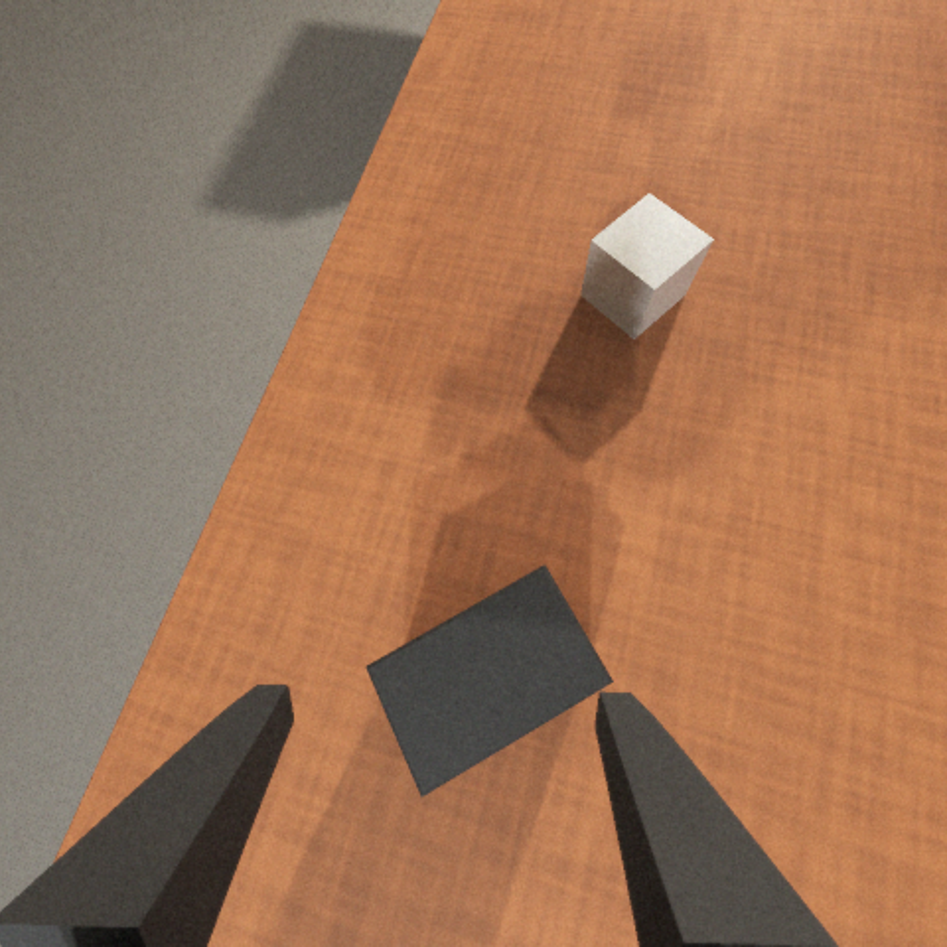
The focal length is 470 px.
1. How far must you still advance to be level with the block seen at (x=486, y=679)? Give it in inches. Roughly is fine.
1 inch
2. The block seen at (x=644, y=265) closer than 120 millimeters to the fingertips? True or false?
false
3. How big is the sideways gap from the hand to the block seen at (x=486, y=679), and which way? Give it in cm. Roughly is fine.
right 1 centimeter
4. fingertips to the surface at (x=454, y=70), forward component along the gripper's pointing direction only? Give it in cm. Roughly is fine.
31 centimeters
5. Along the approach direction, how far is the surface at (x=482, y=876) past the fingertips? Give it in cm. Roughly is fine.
2 centimeters
